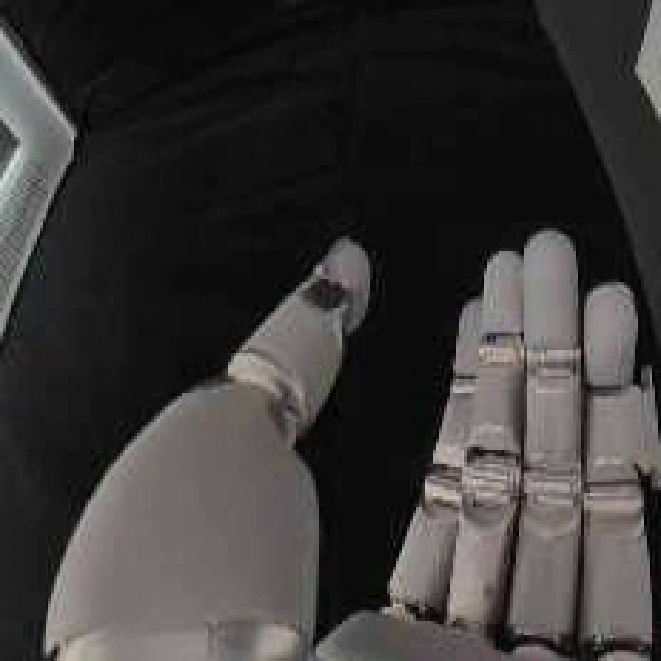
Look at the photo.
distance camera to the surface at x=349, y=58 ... 1036 millimetres.
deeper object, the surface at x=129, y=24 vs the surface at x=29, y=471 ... The surface at x=129, y=24.
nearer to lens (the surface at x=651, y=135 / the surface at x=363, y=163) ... The surface at x=651, y=135.
